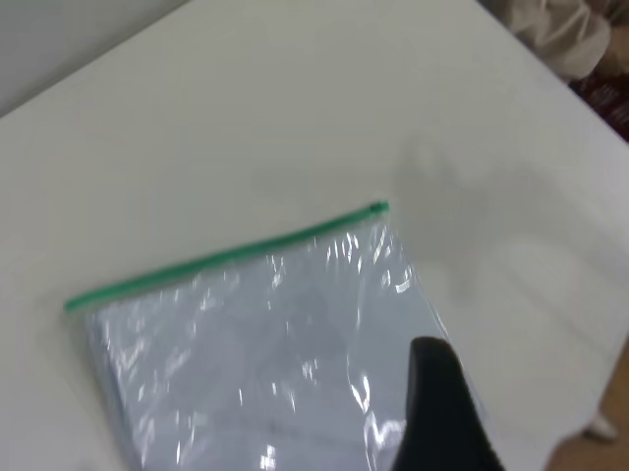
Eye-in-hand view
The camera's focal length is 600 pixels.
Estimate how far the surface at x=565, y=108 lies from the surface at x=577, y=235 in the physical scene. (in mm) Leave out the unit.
167
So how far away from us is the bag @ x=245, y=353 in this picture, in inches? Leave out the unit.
21
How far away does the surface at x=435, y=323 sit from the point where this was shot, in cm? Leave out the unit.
56
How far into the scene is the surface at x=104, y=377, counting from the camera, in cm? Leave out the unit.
47
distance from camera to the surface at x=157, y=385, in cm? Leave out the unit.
48
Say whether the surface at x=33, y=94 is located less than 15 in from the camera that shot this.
No
